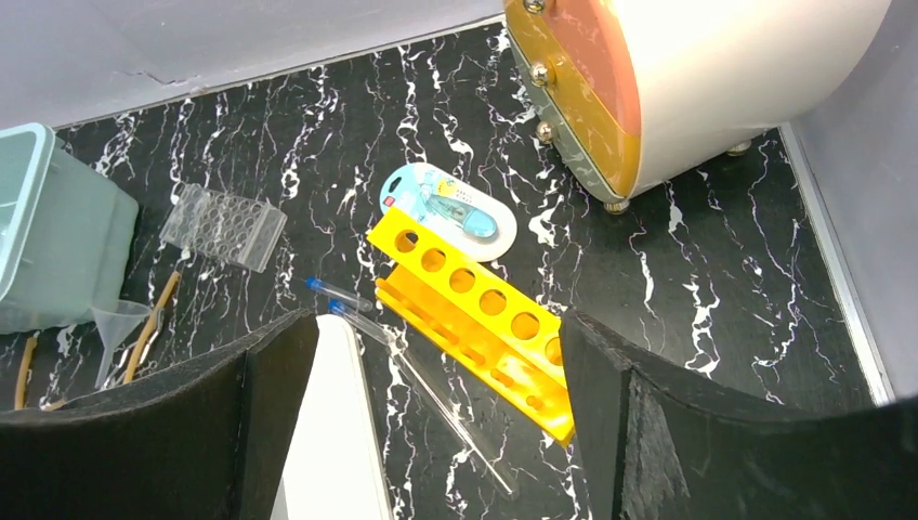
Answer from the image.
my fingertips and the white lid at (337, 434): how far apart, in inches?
approx 14 in

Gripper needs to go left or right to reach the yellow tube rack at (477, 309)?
From what I can see, right.

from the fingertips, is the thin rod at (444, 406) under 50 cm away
yes

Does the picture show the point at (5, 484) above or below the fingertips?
The point at (5, 484) appears below the fingertips in the picture.

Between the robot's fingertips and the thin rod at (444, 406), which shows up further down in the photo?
In the photo, the thin rod at (444, 406) appears further down.

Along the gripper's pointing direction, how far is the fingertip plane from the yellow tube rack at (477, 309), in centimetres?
Around 13 cm to go.

